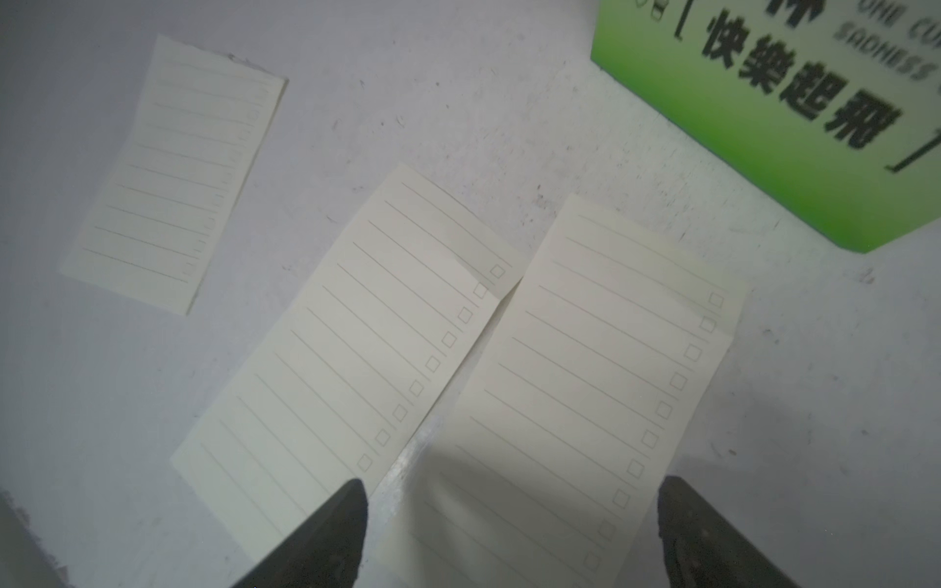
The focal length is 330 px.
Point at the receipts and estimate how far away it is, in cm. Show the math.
Position in the image: (351, 351)
Opposite edges: (277, 321), (417, 428)
Apparent size = sqrt((417 - 277)**2 + (428 - 321)**2) = 176 px
Real size ~ 7.0 cm
Depth = focal length * real size / apparent size = 330 * 7.0 / 176 = 13.1 cm
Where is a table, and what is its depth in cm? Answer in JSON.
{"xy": [458, 101], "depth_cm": 14.3}
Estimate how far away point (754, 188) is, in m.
0.122
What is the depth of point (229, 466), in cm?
12.0
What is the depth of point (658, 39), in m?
0.114
